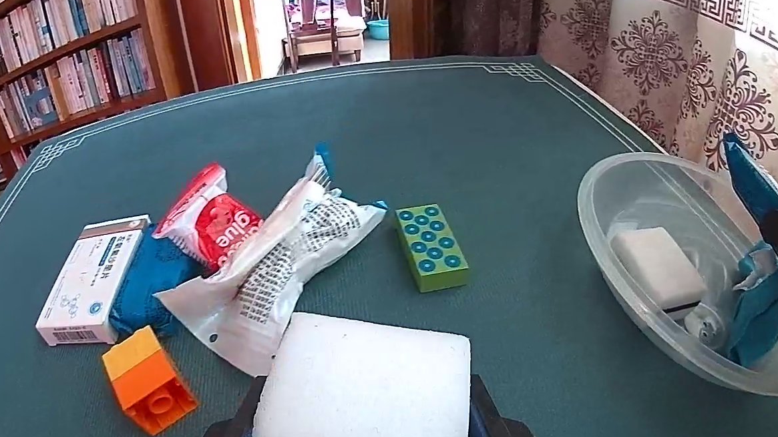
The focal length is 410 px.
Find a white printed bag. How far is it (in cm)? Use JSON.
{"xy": [282, 276], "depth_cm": 20.1}
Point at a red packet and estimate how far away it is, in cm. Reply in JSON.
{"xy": [212, 223], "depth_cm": 22.9}
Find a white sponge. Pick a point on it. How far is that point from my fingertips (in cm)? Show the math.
Where the fingertips would meet: at (370, 385), depth ~ 13.1 cm
White sponge: at (365, 399), depth ~ 9.6 cm
Forward = object depth - fingertip depth = 9.6 - 13.1 = -3.5 cm
Right of the fingertips ~ -0.1 cm
Down from the fingertips ~ -0.6 cm
Distance = sqrt(forward**2 + right**2 + down**2) = sqrt((-3.5)**2 + (-0.1)**2 + (-0.6)**2) = 3.6 cm
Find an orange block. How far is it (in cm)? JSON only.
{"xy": [148, 379], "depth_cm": 16.6}
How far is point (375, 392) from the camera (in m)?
0.097
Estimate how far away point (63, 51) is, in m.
0.876
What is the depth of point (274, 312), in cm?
19.1
